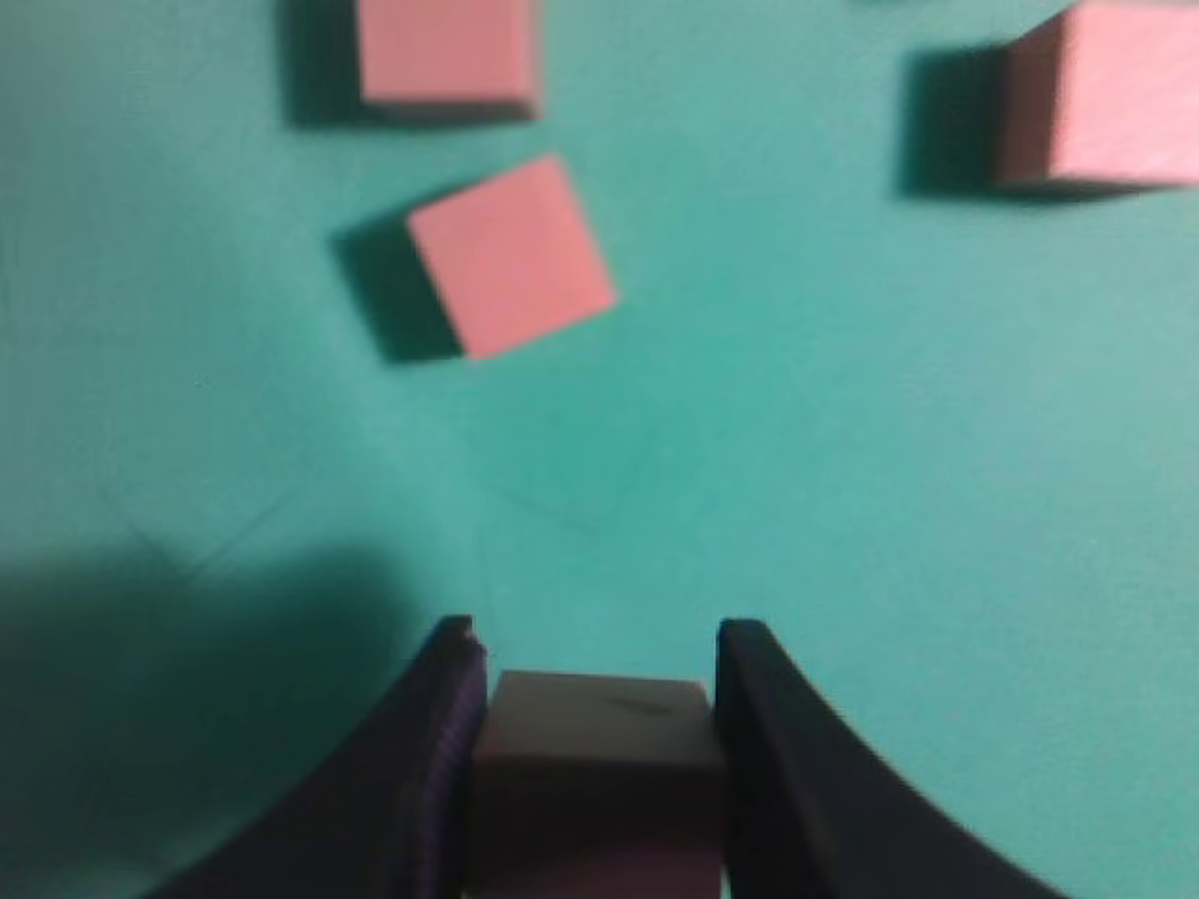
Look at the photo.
Query: Give me the width of the cube at pixel column 510, row 251, please. (Unit: centimeters)
Result: 2.9 centimetres
